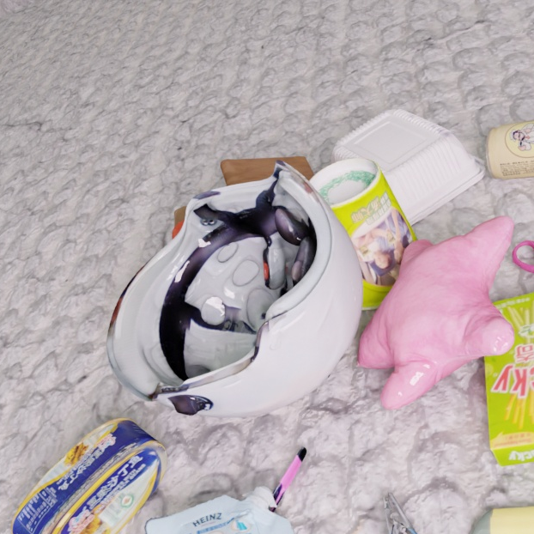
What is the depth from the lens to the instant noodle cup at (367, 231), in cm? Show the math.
Edge pixels: (322, 168), (379, 305)
Actual size parallel to the image plane ≈ 14.9 cm
Size in pixels = √((379 - 322)² + (305 - 168)²) = 148 px
Focal length ≈ 790 px
Depth = focal length × actual size / size in pixels = 790 × 14.9 / 148 = 79.5 cm
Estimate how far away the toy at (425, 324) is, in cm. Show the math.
Edge pixels: (509, 218), (384, 407)
Actual size parallel to the image plane ≈ 19.7 cm
Size in pixels = √((509 - 384)² + (407 - 218)²) = 227 px
Depth = focal length × actual size / size in pixels = 790 × 19.7 / 227 = 68.6 cm
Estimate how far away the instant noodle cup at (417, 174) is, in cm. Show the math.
Edge pixels: (364, 123), (453, 198)
Actual size parallel to the image plane ≈ 13.6 cm
Size in pixels = √((453 - 364)² + (198 - 123)²) = 116 px
Depth = focal length × actual size / size in pixels = 790 × 13.6 / 116 = 92.6 cm
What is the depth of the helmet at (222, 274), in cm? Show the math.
Edge pixels: (113, 309), (361, 309)
Actual size parallel to the image plane ≈ 23.1 cm
Size in pixels = 361 - 113 = 248 px
Depth = focal length × actual size / size in pixels = 790 × 23.1 / 248 = 73.6 cm
